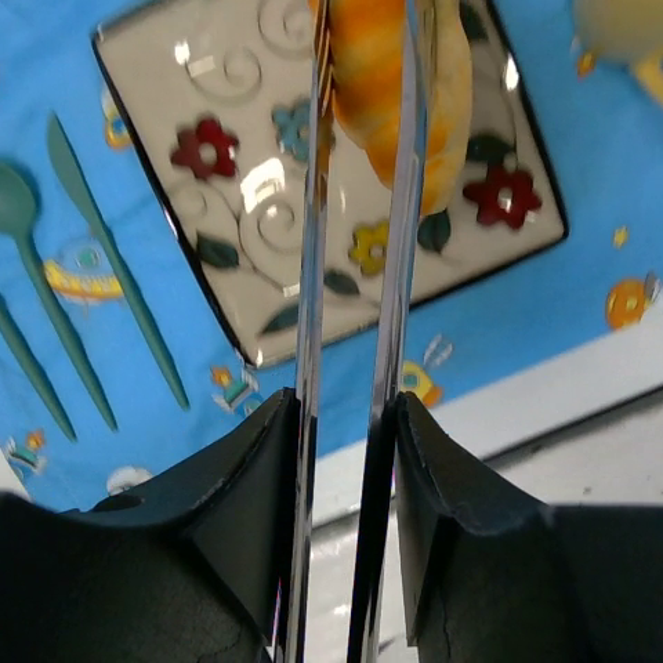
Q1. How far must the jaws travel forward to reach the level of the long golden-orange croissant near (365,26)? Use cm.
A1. 9.6

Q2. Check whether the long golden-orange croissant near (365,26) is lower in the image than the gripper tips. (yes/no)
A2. no

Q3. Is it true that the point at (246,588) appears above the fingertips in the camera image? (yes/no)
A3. no

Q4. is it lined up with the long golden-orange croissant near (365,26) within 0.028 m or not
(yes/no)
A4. no

